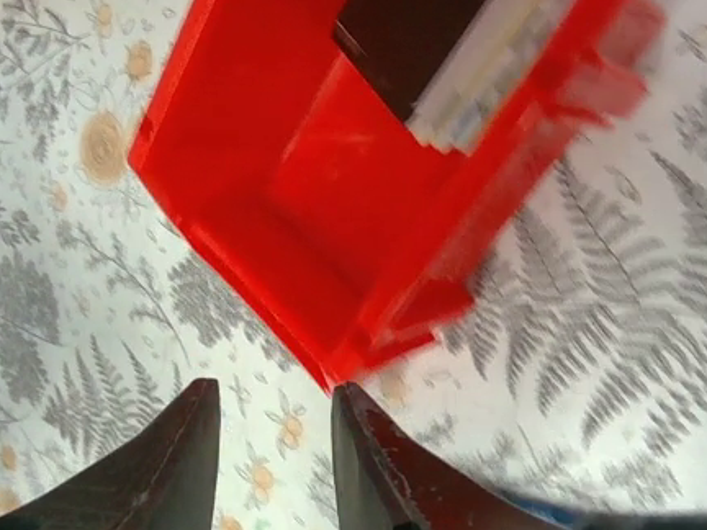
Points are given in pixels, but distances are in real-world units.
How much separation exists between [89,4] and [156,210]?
121 mm

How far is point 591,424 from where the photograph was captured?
25.6 cm

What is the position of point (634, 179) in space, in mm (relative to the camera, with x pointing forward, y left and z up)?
(242, -90, 27)

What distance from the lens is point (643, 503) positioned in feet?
0.816

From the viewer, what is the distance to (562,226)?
256mm

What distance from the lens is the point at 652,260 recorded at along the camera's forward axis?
241mm

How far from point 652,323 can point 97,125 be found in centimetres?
29.6

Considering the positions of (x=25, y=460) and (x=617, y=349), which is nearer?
(x=617, y=349)

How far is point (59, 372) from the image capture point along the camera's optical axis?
1.417 ft

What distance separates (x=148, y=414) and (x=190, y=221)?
0.148m

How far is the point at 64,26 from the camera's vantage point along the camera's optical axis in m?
0.394

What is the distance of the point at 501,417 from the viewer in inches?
10.78

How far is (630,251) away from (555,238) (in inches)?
0.98

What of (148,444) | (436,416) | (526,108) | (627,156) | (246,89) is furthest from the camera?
(436,416)

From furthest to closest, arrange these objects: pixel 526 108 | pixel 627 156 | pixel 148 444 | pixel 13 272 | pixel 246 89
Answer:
pixel 13 272
pixel 246 89
pixel 627 156
pixel 526 108
pixel 148 444

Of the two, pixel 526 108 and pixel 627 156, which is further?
pixel 627 156

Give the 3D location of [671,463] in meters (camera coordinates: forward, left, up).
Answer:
(0.243, -0.105, -0.067)

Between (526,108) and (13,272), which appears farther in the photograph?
(13,272)

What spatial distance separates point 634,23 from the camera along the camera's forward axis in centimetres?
22.9

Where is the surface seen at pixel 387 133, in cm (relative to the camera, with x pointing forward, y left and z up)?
(28.7, -1.2, 5.2)

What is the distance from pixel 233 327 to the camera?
0.345 metres

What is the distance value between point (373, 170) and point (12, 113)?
26.8 cm

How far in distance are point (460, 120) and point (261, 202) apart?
12.6 centimetres
